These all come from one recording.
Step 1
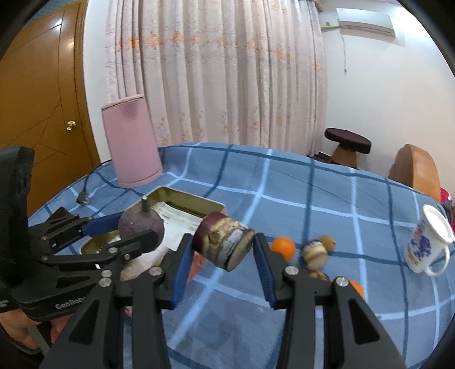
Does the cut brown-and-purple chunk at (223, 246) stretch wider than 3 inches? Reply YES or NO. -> NO
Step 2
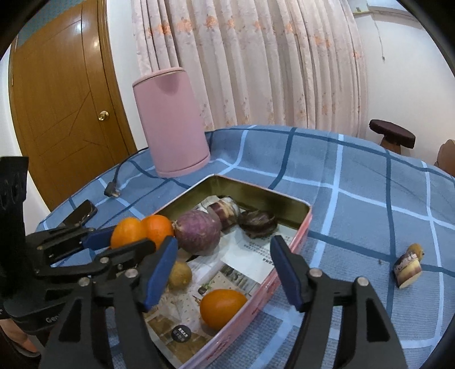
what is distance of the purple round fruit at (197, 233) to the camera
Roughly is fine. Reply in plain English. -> The purple round fruit at (197, 233) is at a depth of 7 inches.
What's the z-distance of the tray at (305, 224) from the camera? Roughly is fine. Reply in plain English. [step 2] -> Looking through the camera, the tray at (305, 224) is about 6 inches away.
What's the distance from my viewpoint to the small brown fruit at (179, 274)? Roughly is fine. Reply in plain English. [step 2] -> The small brown fruit at (179, 274) appears at a camera distance of 6 inches.
